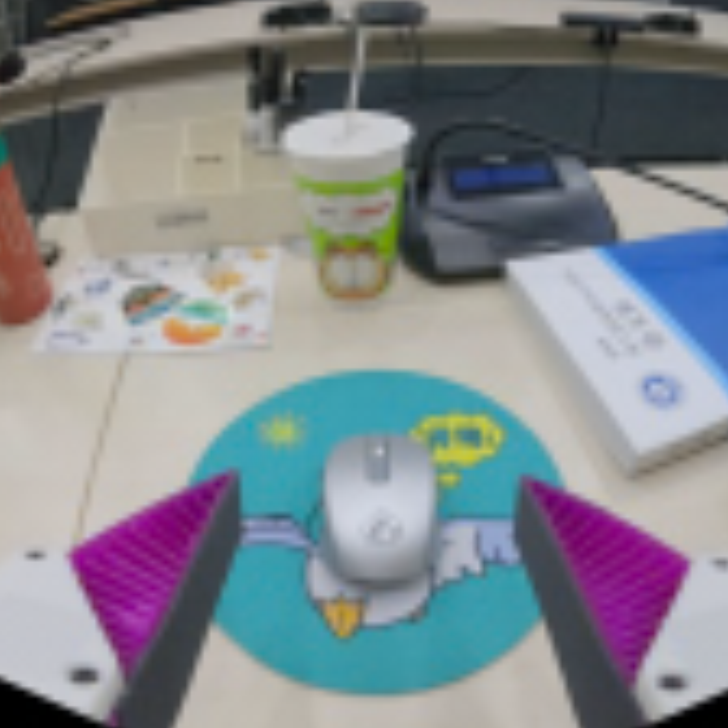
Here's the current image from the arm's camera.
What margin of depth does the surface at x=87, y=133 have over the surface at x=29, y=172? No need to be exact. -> roughly 42 centimetres
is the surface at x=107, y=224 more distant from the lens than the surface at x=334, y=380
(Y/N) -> Y
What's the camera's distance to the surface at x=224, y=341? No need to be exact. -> roughly 43 centimetres
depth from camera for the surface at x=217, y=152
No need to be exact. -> roughly 52 centimetres
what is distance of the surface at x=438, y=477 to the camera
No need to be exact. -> roughly 33 centimetres
